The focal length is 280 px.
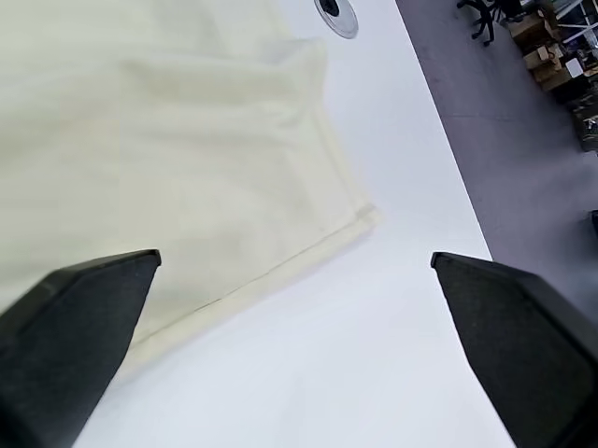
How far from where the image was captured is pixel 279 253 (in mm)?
182

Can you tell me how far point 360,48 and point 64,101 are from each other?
278 millimetres

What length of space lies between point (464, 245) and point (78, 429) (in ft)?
1.200

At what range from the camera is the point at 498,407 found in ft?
0.224

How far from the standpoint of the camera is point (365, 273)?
0.740ft

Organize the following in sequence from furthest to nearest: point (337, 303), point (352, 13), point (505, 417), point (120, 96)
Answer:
point (352, 13), point (337, 303), point (120, 96), point (505, 417)

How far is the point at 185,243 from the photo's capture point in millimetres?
148

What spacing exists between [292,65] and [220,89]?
0.244 feet

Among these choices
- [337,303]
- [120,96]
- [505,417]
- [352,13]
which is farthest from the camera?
[352,13]

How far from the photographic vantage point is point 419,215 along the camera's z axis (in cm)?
29.1

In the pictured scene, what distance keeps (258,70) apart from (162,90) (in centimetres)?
7.6

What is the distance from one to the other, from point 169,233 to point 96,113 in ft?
0.215

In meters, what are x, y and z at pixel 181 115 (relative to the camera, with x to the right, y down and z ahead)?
(-0.067, -0.072, 0.163)

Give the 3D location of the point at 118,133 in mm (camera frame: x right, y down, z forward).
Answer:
(-88, -53, 139)

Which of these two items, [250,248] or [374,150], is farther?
[374,150]

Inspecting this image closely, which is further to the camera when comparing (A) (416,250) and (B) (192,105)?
(A) (416,250)

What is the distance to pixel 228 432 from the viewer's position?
0.142 m

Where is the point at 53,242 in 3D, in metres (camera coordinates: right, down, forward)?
(-0.098, 0.001, 0.114)

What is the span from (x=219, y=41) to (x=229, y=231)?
0.131 m

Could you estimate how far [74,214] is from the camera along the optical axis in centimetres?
12.0

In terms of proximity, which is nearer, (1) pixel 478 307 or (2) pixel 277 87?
(1) pixel 478 307

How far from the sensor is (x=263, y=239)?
0.177 metres

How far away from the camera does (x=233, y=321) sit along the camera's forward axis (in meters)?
0.154
